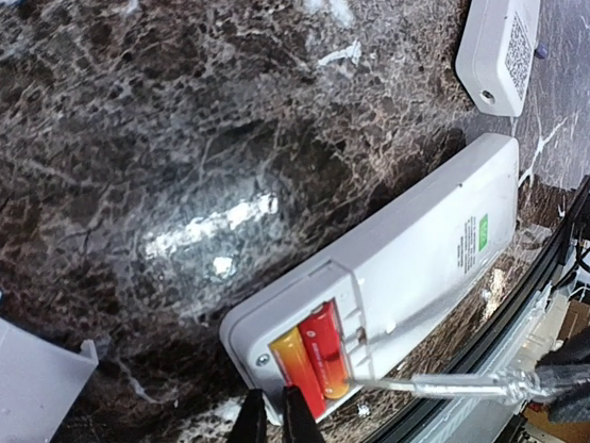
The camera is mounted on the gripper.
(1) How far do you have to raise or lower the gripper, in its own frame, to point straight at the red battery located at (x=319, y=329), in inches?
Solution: The TCP, moving up or down in the gripper's frame to center on the red battery located at (x=319, y=329), needs to go 0.9 inches up.
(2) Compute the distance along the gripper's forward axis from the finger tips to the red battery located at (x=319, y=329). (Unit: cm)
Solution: Estimated 0.6 centimetres.
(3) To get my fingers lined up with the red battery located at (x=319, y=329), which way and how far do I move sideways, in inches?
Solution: Close to 0.4 inches to the right.
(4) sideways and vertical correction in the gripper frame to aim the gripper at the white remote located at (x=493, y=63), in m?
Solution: Shift 0.077 metres to the right and 0.091 metres up.
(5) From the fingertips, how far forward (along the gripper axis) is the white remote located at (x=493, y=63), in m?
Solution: The white remote located at (x=493, y=63): 0.053 metres.
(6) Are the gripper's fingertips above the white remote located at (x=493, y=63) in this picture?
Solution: No.
